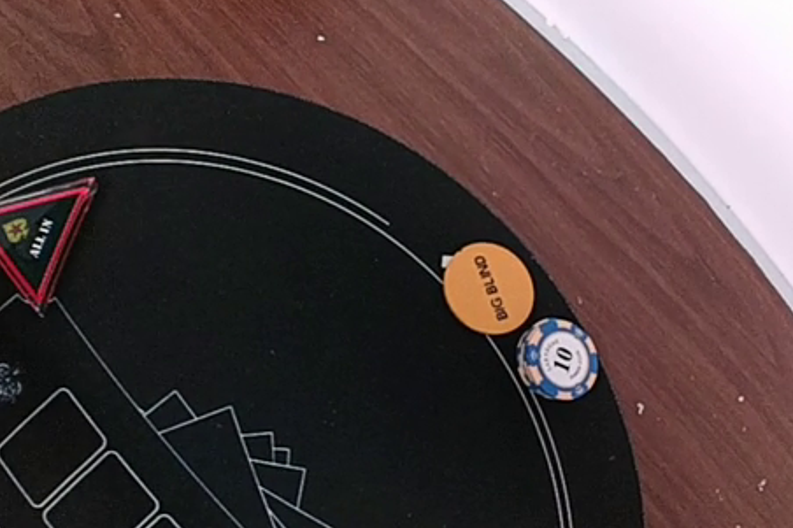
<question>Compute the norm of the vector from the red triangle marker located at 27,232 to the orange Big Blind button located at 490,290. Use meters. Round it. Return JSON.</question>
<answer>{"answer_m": 0.23}</answer>
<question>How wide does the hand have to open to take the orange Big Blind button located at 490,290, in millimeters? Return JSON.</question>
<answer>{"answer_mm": 49}</answer>
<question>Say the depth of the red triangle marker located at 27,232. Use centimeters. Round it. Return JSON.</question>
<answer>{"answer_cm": 22}</answer>
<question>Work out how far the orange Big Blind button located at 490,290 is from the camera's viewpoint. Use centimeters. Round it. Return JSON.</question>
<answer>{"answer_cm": 30}</answer>
